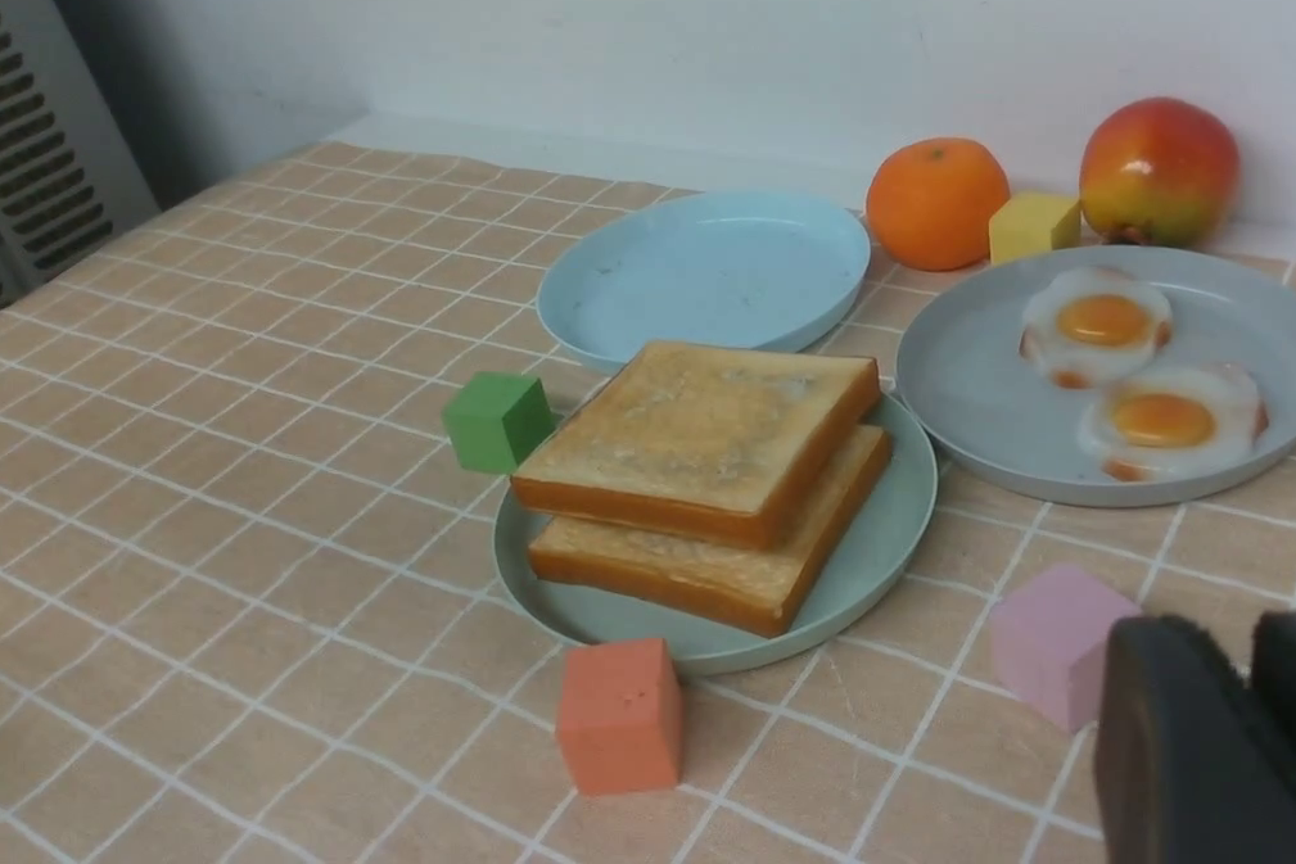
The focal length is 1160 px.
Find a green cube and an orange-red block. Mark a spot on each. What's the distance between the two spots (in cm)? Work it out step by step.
Green cube: pixel (496, 416), depth ≈ 53.0 cm
Orange-red block: pixel (621, 692), depth ≈ 38.4 cm
Offset in the image plane ≈ 11.7 cm
Depth offset = 53.0 − 38.4 = 14.6 cm
Total distance = √(offset in the image plane² + depth offset²) = √(11.7² + 14.6²) = 18.7 cm
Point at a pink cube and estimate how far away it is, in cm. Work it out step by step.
Location: (1055, 618)
Opposite edges: (1022, 698), (1098, 580)
Size in pixels = √((1098 − 1022)² + (698 − 580)²) = 140 px
Physical size ≈ 4.7 cm
Depth = focal length × physical size / size in pixels = 1160 × 4.7 / 140 = 38.9 cm
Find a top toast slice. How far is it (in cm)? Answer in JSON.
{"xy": [690, 455], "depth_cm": 45.9}
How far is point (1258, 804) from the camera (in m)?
0.084
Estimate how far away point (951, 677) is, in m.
0.410
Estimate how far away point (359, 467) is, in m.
0.574
